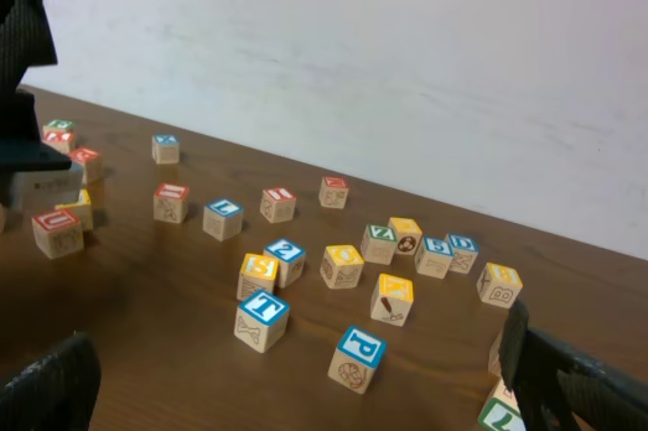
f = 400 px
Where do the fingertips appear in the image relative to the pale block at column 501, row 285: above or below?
below

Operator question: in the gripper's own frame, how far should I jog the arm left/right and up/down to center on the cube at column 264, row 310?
left by 2.6 cm, down by 11.5 cm

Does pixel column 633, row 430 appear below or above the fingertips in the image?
below

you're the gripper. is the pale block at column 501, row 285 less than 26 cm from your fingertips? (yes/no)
no

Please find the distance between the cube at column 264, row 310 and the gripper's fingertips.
around 21.1 cm

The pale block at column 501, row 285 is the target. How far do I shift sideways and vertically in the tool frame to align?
right by 20.3 cm, down by 15.5 cm

